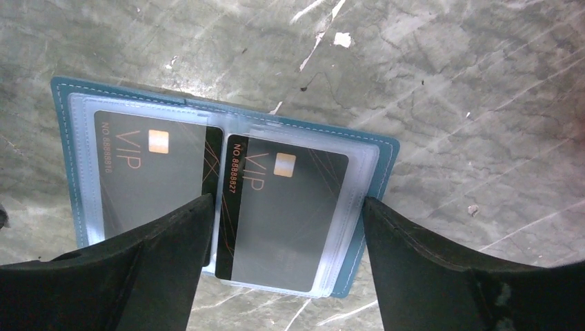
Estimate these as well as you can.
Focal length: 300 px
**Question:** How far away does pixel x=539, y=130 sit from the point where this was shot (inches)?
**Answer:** roughly 5.5 in

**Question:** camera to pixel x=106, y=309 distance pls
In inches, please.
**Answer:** roughly 2.6 in

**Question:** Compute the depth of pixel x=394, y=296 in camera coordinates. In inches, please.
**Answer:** roughly 3.9 in

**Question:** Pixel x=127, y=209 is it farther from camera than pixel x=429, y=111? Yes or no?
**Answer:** yes

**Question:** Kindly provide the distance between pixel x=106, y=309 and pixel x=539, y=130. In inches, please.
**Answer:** roughly 7.1 in

